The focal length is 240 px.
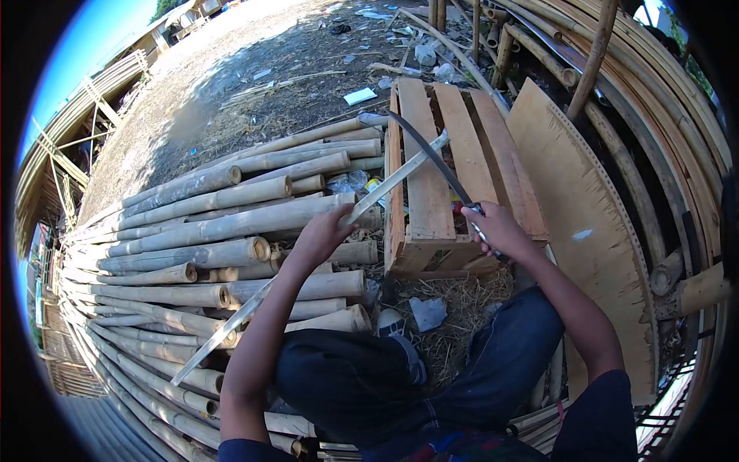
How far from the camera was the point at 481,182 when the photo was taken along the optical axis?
496 millimetres

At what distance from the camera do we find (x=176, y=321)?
0.48m

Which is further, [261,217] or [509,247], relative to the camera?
[261,217]

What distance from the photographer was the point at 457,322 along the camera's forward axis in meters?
0.70

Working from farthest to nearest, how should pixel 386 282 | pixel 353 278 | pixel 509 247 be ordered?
pixel 386 282 > pixel 353 278 > pixel 509 247

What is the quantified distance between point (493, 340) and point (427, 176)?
35.3 cm

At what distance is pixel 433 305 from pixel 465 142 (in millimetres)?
488

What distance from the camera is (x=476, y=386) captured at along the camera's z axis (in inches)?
13.73

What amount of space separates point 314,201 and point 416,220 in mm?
308

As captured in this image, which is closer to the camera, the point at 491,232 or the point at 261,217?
the point at 491,232

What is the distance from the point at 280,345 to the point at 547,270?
0.41m

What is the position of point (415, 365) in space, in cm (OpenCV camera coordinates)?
(9.8, 36.4, 53.9)

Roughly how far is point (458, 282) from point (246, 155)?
1113 mm

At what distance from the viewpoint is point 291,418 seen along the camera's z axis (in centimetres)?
40.0

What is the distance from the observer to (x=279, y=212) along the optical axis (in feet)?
2.09

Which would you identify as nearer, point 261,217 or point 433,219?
point 433,219

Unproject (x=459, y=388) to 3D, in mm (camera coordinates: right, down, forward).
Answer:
(167, 333, 382)

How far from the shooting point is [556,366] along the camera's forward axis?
1.829ft

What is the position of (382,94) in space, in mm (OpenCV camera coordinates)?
(23, -798, 1268)

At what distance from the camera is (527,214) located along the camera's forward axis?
0.47 meters

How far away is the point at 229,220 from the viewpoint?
26.11 inches

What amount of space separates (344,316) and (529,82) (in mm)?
1050

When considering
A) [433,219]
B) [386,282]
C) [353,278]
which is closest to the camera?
[433,219]
